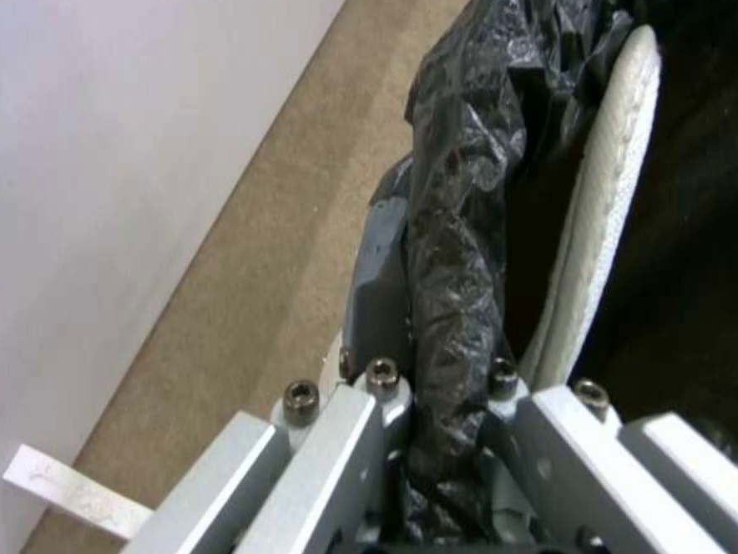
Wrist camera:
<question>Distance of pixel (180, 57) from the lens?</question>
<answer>approximately 17.1 inches</answer>
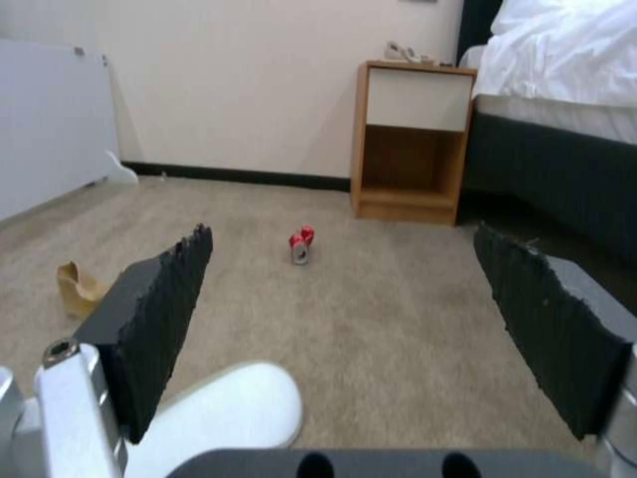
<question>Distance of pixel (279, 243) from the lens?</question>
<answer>approximately 41.5 inches</answer>
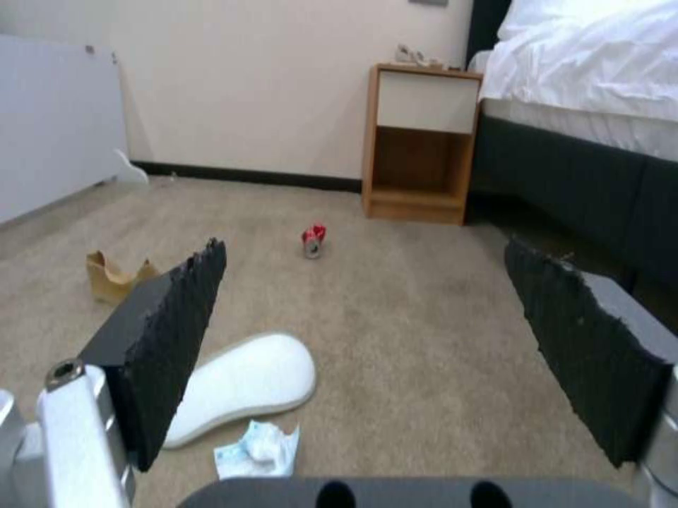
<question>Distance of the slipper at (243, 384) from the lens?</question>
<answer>approximately 21.7 inches</answer>
